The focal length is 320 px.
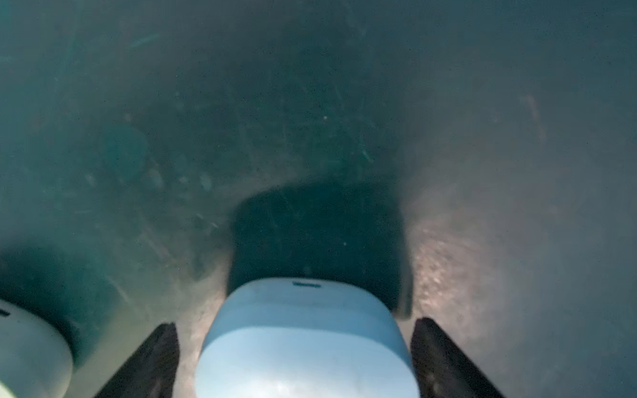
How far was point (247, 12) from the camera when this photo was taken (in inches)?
2.98

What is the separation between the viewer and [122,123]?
0.086 meters

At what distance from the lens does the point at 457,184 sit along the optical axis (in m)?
0.094

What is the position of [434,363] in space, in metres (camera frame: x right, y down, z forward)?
(0.029, 0.038, 0.091)

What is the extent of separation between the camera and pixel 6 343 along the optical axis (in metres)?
0.097

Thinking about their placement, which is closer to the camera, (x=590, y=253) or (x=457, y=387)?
(x=457, y=387)

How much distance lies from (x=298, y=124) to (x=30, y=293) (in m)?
0.110

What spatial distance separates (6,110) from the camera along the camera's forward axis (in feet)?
0.274

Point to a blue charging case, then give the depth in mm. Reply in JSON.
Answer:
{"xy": [307, 367], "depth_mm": 83}

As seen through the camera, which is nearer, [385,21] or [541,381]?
[385,21]

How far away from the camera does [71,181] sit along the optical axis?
0.092 metres

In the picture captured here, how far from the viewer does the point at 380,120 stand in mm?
87

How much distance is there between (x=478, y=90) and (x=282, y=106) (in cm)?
5.1

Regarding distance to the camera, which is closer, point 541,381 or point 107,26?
point 107,26

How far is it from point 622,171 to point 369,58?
0.073 metres

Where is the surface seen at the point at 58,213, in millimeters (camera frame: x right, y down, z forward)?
(-84, 4, 96)

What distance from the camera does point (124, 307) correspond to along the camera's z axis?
11.0cm
